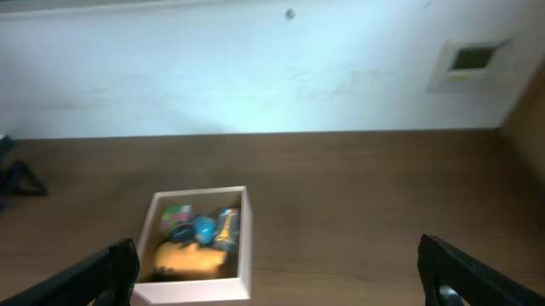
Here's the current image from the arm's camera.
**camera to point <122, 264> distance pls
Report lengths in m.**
0.087 meters.

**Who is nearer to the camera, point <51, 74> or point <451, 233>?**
Point <451, 233>.

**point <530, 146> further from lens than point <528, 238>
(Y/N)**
Y.

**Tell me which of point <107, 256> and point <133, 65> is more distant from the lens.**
Point <133, 65>.

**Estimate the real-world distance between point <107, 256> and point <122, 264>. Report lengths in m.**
0.009 meters.

